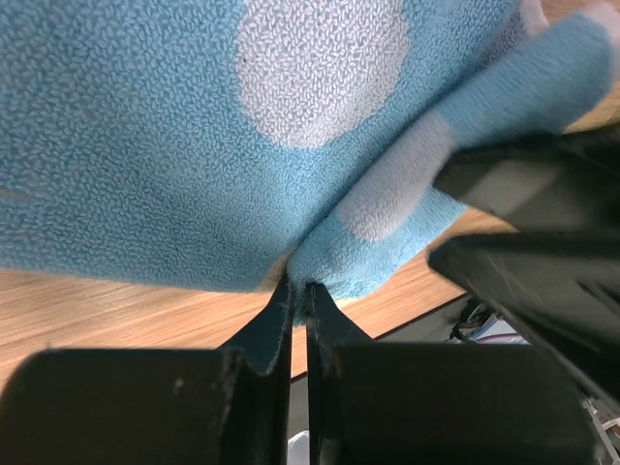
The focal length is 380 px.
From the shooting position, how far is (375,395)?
3.1cm

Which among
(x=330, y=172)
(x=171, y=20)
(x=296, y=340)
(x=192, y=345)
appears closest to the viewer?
(x=171, y=20)

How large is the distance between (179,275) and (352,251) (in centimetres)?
5.7

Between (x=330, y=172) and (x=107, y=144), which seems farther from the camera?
(x=330, y=172)

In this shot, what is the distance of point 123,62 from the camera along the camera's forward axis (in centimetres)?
6.9

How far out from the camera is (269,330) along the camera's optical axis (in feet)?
0.290

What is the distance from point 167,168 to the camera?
8.9 cm

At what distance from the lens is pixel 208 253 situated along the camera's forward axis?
0.384ft

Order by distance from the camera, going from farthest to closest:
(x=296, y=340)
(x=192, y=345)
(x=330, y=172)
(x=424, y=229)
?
(x=192, y=345), (x=424, y=229), (x=330, y=172), (x=296, y=340)

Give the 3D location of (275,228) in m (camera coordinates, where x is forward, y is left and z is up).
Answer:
(0.125, 0.012, 0.002)

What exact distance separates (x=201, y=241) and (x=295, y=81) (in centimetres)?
5.2

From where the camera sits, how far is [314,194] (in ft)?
0.406

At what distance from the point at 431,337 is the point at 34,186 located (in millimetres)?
375

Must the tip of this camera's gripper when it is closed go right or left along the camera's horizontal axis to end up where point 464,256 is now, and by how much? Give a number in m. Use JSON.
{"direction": "right", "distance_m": 0.044}

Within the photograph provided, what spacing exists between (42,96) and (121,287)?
0.071m

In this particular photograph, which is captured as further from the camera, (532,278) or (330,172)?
(330,172)

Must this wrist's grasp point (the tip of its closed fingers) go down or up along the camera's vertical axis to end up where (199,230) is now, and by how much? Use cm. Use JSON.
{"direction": "up", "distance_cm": 2.0}

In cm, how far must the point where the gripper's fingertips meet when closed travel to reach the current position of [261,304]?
3.6

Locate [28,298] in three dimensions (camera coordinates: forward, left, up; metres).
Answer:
(0.106, 0.080, -0.018)

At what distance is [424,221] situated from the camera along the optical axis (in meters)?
0.141

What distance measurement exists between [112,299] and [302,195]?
0.071 metres

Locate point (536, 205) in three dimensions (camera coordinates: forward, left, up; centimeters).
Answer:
(12.7, -7.6, 1.0)

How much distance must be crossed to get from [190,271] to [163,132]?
0.163ft

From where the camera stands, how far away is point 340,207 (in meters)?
0.133

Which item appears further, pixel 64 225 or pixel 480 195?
pixel 480 195

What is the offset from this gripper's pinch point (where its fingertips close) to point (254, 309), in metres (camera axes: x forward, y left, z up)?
(0.026, 0.023, -0.016)

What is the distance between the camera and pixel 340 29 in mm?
87
